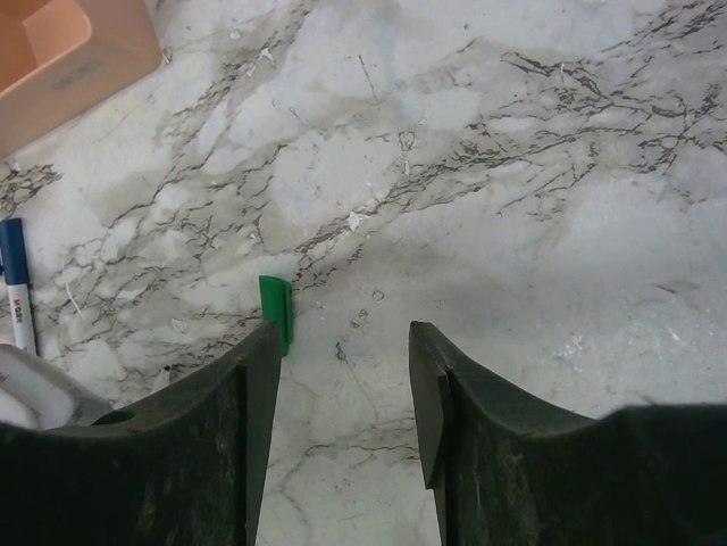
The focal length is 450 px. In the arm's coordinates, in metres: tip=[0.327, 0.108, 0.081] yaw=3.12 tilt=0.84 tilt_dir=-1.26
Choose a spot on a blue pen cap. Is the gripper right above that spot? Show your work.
Blue pen cap: pixel (11, 228)
Where the gripper would land: (396, 300)
Gap right in the picture ~ -0.243 m
Gap up in the picture ~ 0.036 m
Picture right, in the arm's axes = (cos(yaw), sin(yaw)) = (cos(3.12), sin(3.12)) = (-1.000, 0.022)
Picture up, in the arm's axes = (-sin(yaw), cos(yaw)) = (-0.022, -1.000)
Move = gap right * picture right + gap up * picture up = -0.243 * (-1.000, 0.022) + 0.036 * (-0.022, -1.000) = (0.242, -0.041) m
New position = tip + move = (0.327, 0.108) + (0.242, -0.041) = (0.569, 0.067) m
Length of the move = sqrt(0.242**2 + (-0.041)**2) = 0.245 m
Lined up (within 0.02 m)? 0.245 >= 0.02, so no
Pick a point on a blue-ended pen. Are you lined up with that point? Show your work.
Blue-ended pen: pixel (14, 266)
Where the gripper would land: (396, 300)
Gap right in the picture ~ -0.242 m
Gap up in the picture ~ 0.012 m
Picture right, in the arm's axes = (cos(yaw), sin(yaw)) = (cos(3.12), sin(3.12)) = (-1.000, 0.022)
Picture up, in the arm's axes = (-sin(yaw), cos(yaw)) = (-0.022, -1.000)
Move = gap right * picture right + gap up * picture up = -0.242 * (-1.000, 0.022) + 0.012 * (-0.022, -1.000) = (0.242, -0.017) m
New position = tip + move = (0.327, 0.108) + (0.242, -0.017) = (0.569, 0.091) m
Length of the move = sqrt(0.242**2 + (-0.017)**2) = 0.243 m
Lined up (within 0.02 m)? 0.243 >= 0.02, so no
